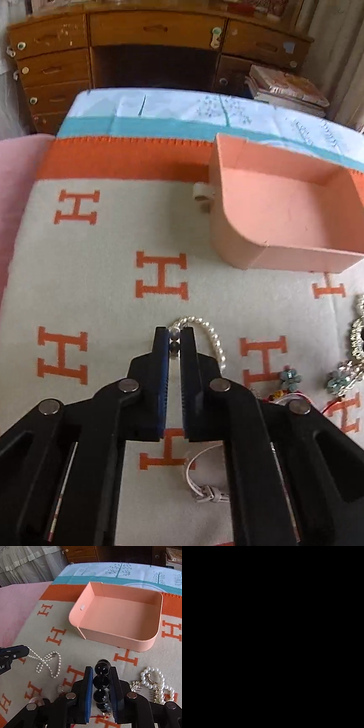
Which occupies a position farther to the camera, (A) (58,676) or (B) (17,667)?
(B) (17,667)

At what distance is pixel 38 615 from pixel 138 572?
0.340m

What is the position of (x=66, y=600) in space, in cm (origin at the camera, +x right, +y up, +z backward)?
(-7.1, 10.8, -36.3)

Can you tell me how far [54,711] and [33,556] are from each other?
1.489 metres

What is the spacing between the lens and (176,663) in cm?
19.8

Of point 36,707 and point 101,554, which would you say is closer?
point 36,707

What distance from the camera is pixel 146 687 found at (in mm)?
197

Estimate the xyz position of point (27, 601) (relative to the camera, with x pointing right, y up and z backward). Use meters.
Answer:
(-0.362, 0.202, -0.654)

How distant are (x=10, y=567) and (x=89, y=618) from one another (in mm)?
1710

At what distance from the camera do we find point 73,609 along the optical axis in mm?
267

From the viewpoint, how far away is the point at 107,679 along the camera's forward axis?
111 mm

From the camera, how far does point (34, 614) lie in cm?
37.9

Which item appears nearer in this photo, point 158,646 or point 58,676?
point 158,646

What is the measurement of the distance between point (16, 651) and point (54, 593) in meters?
0.268

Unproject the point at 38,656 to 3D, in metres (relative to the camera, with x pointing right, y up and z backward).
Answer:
(-0.128, -0.046, -0.293)

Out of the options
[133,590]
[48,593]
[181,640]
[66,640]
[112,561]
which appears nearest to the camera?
[181,640]

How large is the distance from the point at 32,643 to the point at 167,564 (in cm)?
79.7

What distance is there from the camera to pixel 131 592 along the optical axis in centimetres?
27.2

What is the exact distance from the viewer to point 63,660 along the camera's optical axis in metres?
0.268

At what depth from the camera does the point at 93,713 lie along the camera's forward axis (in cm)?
19.9

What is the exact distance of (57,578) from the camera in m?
0.450

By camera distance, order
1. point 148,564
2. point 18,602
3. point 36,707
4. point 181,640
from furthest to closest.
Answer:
point 148,564 > point 18,602 > point 181,640 > point 36,707

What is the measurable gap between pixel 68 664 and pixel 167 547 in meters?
0.893
